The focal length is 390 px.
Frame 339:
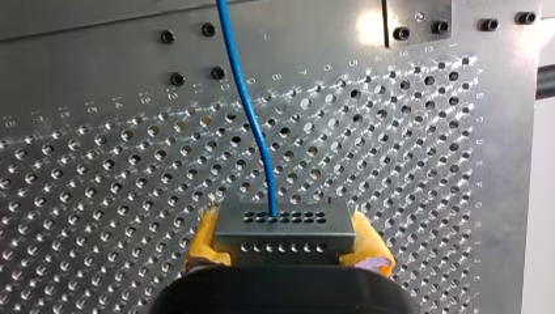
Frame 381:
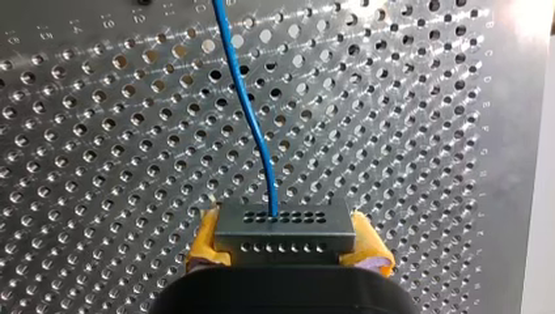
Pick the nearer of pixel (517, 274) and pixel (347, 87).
pixel (347, 87)

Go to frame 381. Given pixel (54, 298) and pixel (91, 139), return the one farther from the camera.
pixel (54, 298)

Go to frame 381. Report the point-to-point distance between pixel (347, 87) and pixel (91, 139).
7.4 inches

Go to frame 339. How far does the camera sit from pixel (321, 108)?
12.3 inches

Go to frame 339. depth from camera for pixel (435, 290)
15.2 inches

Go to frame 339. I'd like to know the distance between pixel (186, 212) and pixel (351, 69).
7.0 inches

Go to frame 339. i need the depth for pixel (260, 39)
11.5 inches

